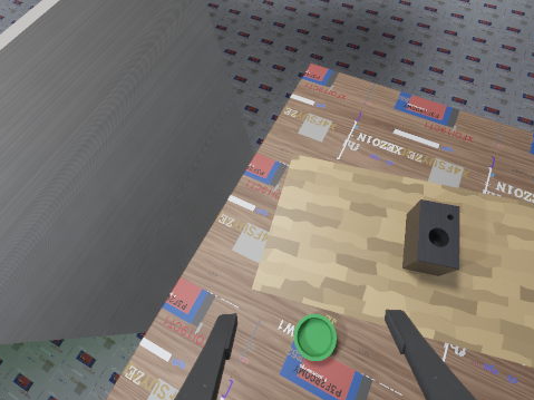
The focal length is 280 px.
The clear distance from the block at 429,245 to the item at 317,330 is 0.12 meters.
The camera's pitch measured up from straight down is 24 deg.
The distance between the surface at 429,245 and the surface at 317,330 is 0.17 meters.
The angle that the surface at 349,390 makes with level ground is 0 deg.
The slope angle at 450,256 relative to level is 0 deg.
